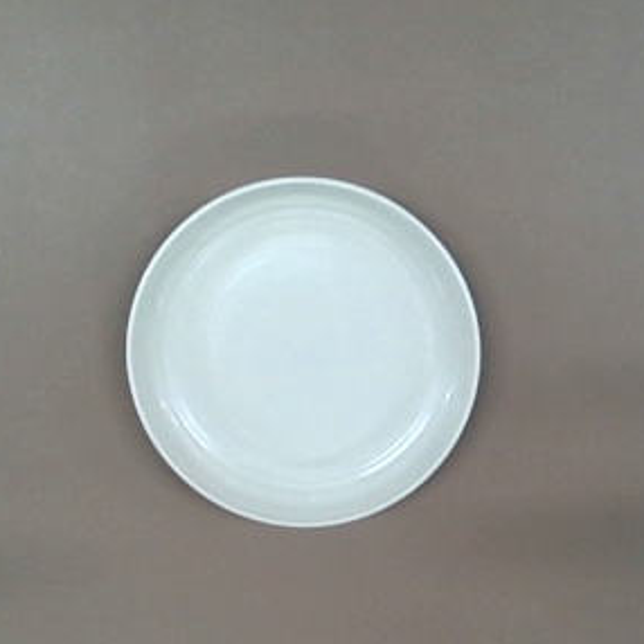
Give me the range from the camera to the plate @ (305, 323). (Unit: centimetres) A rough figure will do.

Somewhere near 51cm.

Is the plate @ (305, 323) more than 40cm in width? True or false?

False

